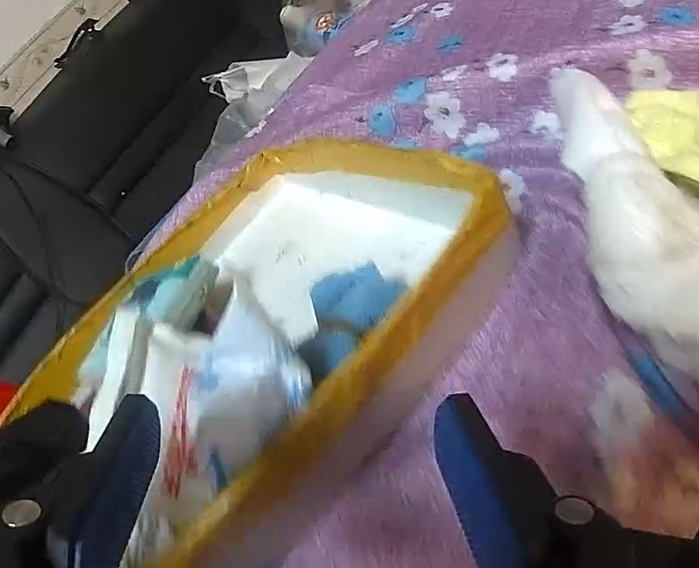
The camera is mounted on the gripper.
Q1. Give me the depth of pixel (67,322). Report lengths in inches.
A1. 39.7 in

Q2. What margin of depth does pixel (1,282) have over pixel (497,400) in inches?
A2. 30.6 in

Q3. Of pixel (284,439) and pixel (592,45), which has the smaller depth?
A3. Pixel (284,439)

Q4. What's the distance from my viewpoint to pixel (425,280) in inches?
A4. 7.0 in

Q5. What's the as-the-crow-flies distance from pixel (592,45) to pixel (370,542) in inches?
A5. 9.6 in

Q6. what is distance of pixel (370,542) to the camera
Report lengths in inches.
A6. 6.8 in

